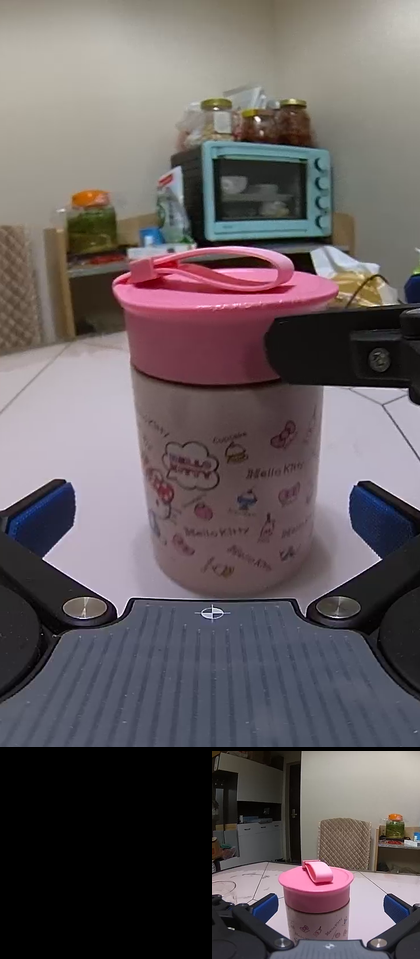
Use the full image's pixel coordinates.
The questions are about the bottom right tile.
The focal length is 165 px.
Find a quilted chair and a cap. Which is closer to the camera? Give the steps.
Quilted chair: at (344, 842), depth ≈ 130.4 cm
Cap: at (315, 890), depth ≈ 16.1 cm
Compare the depths: 16.1 < 130.4
Closer to the camera: cap
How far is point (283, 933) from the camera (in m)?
0.283
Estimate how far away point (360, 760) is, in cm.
124.7
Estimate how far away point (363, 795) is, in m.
1.312
